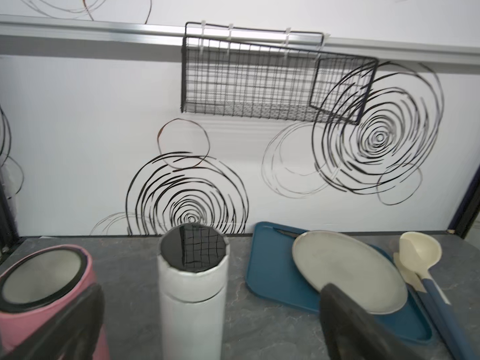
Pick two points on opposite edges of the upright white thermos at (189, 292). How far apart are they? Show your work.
True span ~ 5.1 cm
Edges: (159, 292), (226, 292)
Apparent span = 226 - 159 = 67 px
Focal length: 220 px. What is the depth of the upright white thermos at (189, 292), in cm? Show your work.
Distance from the camera = focal length * true span / apparent span = 220 * 5.1 / 67 = 16.7 cm
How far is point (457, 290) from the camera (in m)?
0.445
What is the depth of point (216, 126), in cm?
51.5
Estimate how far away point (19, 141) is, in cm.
49.3
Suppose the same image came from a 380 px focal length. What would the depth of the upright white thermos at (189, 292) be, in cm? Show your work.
Distance from the camera = focal length * true span / apparent span = 380 * 5.1 / 67 = 28.9 cm
